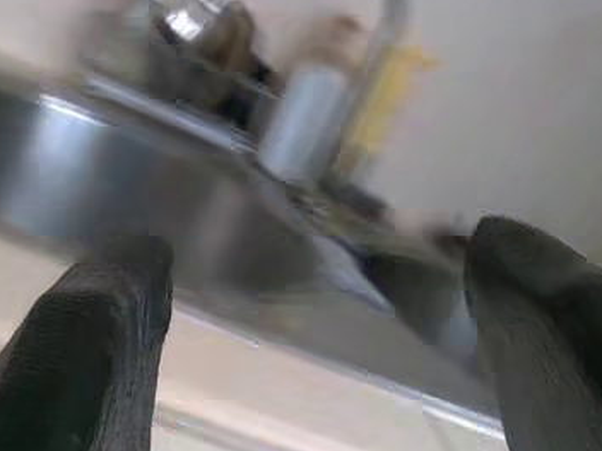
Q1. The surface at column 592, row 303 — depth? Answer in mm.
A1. Its depth is about 74 millimeters.

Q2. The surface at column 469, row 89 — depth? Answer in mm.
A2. Its depth is about 825 millimeters.

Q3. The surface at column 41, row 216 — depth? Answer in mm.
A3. Its depth is about 667 millimeters.

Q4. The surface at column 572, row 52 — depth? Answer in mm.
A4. Its depth is about 832 millimeters.

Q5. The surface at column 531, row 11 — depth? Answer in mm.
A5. Its depth is about 816 millimeters.

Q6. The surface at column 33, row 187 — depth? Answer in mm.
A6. Its depth is about 658 millimeters.

